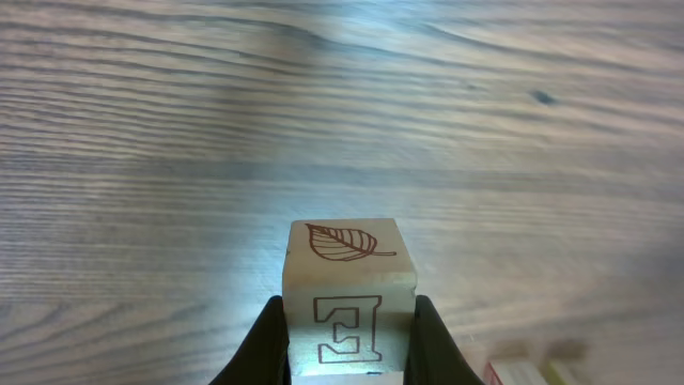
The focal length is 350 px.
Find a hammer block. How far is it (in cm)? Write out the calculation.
Location: (347, 273)
Endpoints: (283, 298), (414, 295)
Span in pixels = √((414 − 283)² + (298 − 295)²) = 131 px
Actual span ≈ 3.0 cm
Distance from the camera = focal length × actual span / span in pixels = 350 × 3.0 / 131 = 8.0 cm
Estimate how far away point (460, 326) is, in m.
0.24
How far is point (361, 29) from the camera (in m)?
0.16
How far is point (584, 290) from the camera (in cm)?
23.6
